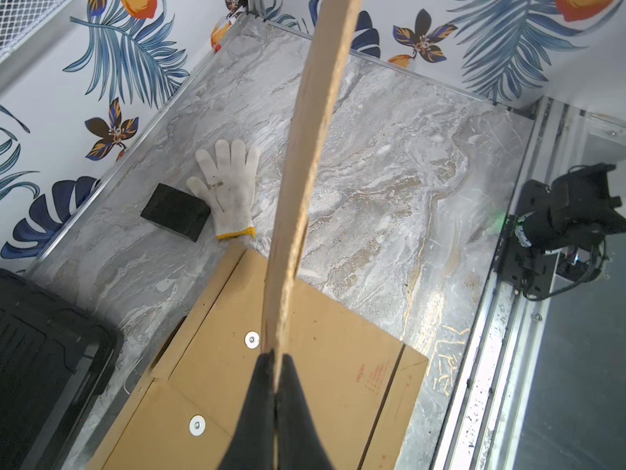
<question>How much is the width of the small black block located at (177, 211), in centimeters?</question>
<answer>approx. 7.2 cm</answer>
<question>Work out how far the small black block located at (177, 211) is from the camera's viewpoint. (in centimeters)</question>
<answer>approx. 48.5 cm</answer>
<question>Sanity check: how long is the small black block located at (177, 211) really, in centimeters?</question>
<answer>approx. 11.2 cm</answer>
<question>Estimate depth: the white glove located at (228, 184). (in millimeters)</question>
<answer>approx. 536 mm</answer>
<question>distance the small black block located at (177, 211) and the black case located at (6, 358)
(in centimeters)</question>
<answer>approx. 30.6 cm</answer>
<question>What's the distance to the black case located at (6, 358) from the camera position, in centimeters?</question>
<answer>approx. 37.7 cm</answer>
